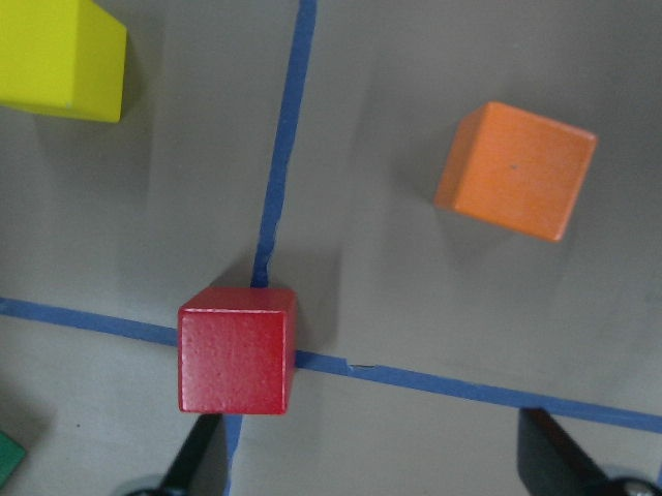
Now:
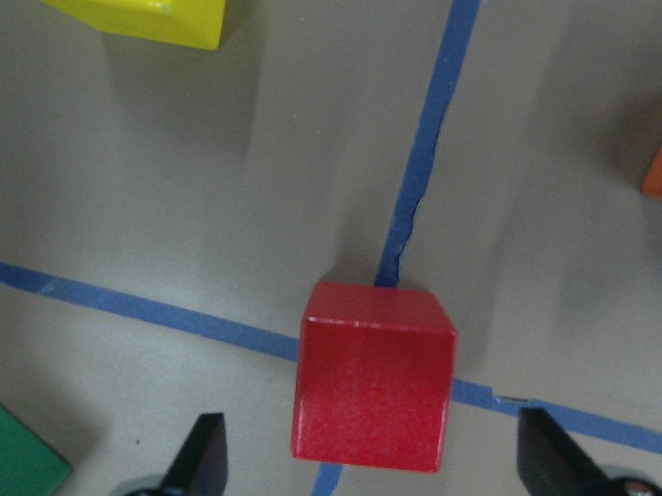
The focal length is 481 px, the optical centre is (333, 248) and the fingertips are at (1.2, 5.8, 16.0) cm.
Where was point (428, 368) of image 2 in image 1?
[269, 338]
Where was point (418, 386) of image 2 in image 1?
[263, 351]
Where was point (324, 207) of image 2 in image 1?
[207, 231]
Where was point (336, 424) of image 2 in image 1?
[208, 383]
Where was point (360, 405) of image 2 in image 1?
[224, 368]
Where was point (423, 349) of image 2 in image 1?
[264, 325]
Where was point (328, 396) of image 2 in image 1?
[201, 364]
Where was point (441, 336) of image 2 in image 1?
[275, 314]
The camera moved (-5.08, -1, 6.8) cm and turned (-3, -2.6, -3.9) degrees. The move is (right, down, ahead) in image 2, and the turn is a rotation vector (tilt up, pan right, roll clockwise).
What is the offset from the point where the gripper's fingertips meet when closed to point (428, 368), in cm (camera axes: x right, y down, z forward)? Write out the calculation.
Match in image 1: (269, 338)
Lens distortion: small
Corrected for the turn = (269, 338) rotated by (3, 2.6, 3.9) degrees = (286, 308)
Disparity in x = 286 - 428 = -142 px
Pixels from centre = 286 - 333 = -47 px
Depth = (focal length * move right - pixels from centre * move ahead) / disparity = (481 * (-5.08) - (-47) * 6.8) / (-142) = (-2443.48 - (-319.6)) / (-142) = -2123.88 / (-142) = 15.0 cm
Right of the camera = (x - centre x) * depth / focal length = (428 - 333) * 15.0 / 481 = 3.0 cm
Down from the camera = (y - centre y) * depth / focal length = (368 - 248) * 15.0 / 481 = 3.7 cm
Offset = (right, down, depth) - fingertips = (3.0, 3.7, 15.0) - (1.2, 5.8, 16.0) = (1.8, -2.1, -1.0) cm
Would closing now pinch that exact spot? no
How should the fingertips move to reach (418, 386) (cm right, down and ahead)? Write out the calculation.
Match in image 1: (263, 351)
Lens distortion: small
Corrected for the turn = (263, 351) rotated by (3, 2.6, 3.9) degrees = (280, 320)
Disparity in x = 280 - 418 = -138 px
Pixels from centre = 280 - 333 = -53 px
Depth = (focal length * move right - pixels from centre * move ahead) / disparity = (481 * (-5.08) - (-53) * 6.8) / (-138) = (-2443.48 - (-360.4)) / (-138) = -2083.08 / (-138) = 15.1 cm
Right of the camera = (x - centre x) * depth / focal length = (418 - 333) * 15.1 / 481 = 2.7 cm
Down from the camera = (y - centre y) * depth / focal length = (386 - 248) * 15.1 / 481 = 4.3 cm
Offset = (right, down, depth) - fingertips = (2.7, 4.3, 15.1) - (1.2, 5.8, 16.0) = (1.5, -1.5, -0.9) cm
Would closing now pinch that exact spot? maybe
